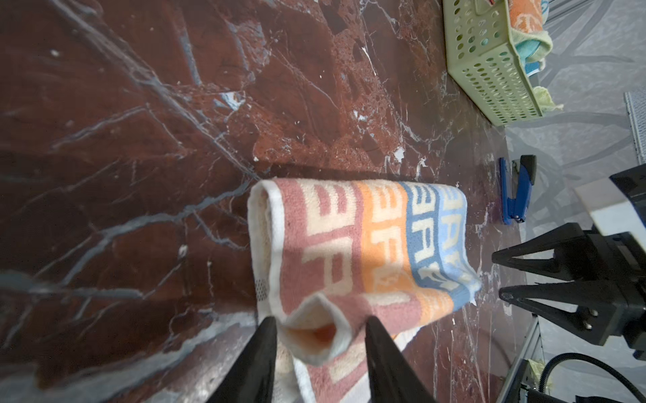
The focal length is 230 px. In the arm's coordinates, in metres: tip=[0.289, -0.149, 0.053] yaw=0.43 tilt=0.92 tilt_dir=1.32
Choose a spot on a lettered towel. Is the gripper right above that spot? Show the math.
Lettered towel: pixel (357, 248)
Spot straight below the gripper: (284, 317)
Offset right in the picture ≈ 0.055 m
Offset up in the picture ≈ 0.032 m
Picture right, in the arm's axes = (cos(yaw), sin(yaw)) = (cos(0.43), sin(0.43)) = (0.909, 0.417)
Picture up, in the arm's axes = (-sin(yaw), cos(yaw)) = (-0.417, 0.909)
Move = offset right * picture right + offset up * picture up = 0.055 * (0.909, 0.417) + 0.032 * (-0.417, 0.909) = (0.037, 0.052) m
Target = tip + move = (0.289, -0.149) + (0.037, 0.052) = (0.326, -0.097) m
Distance to move = sqrt(0.037^2 + 0.052^2) = 0.064 m
Lined up (within 0.02 m)? 0.064 >= 0.02, so no
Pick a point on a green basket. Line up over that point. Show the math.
Green basket: pixel (483, 60)
Spot straight below the gripper: (284, 317)
Offset right in the picture ≈ 0.302 m
Offset up in the picture ≈ 0.284 m
Picture right, in the arm's axes = (cos(yaw), sin(yaw)) = (cos(0.43), sin(0.43)) = (0.909, 0.417)
Picture up, in the arm's axes = (-sin(yaw), cos(yaw)) = (-0.417, 0.909)
Move = offset right * picture right + offset up * picture up = 0.302 * (0.909, 0.417) + 0.284 * (-0.417, 0.909) = (0.156, 0.384) m
Target = tip + move = (0.289, -0.149) + (0.156, 0.384) = (0.445, 0.235) m
Distance to move = sqrt(0.156^2 + 0.384^2) = 0.414 m
Lined up before moving (within 0.02 m)? 0.414 >= 0.02, so no
